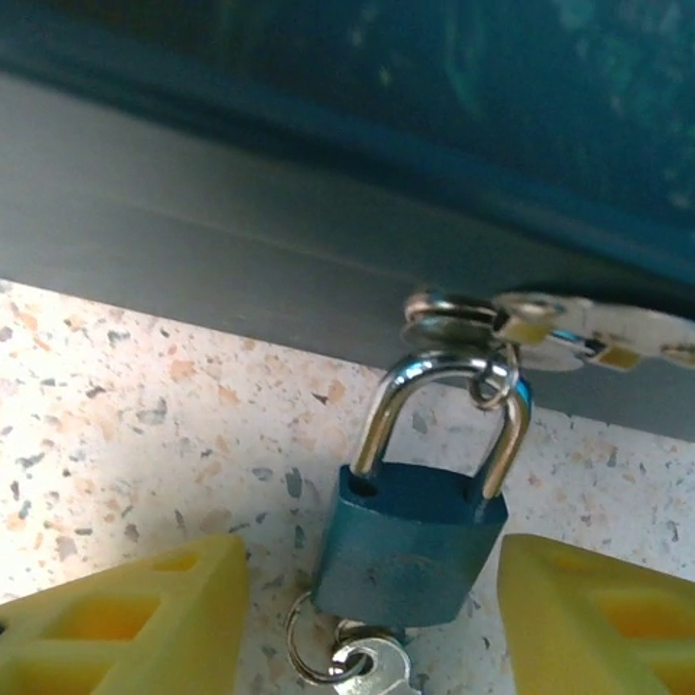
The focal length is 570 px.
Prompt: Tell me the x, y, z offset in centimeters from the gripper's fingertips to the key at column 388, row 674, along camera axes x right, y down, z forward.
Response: [0.3, 2.2, 0.6]

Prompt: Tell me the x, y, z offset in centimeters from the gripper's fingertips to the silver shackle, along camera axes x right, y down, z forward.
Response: [1.0, -3.4, -2.6]

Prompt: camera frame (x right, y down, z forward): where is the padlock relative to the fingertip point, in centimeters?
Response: [0.6, -1.0, -1.4]

